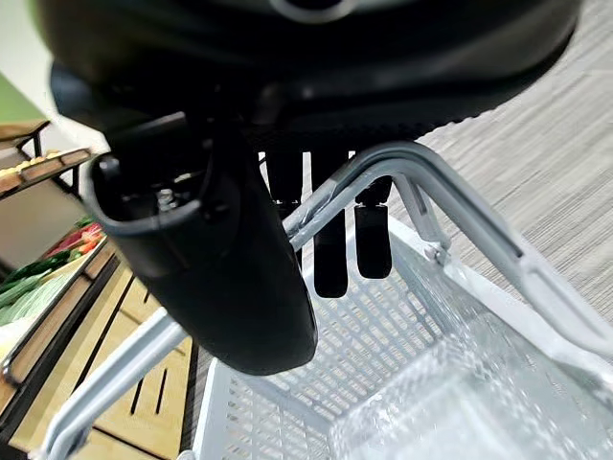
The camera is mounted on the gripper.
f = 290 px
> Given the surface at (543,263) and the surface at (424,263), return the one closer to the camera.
the surface at (543,263)
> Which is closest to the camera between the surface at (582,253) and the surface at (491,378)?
the surface at (491,378)
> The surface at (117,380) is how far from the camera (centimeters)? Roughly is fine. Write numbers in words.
ten centimetres
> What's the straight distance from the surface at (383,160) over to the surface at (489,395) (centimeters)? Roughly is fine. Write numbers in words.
thirty-three centimetres
